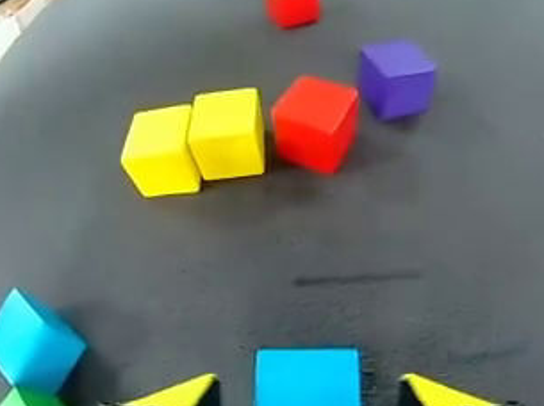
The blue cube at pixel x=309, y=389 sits 0.10m from the camera.
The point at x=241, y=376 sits 0.13m from the camera.
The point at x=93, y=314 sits 0.15m from the camera.
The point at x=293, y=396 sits 0.10m from the camera.
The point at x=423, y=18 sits 0.25m from the camera.
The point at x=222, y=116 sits 0.16m from the camera.
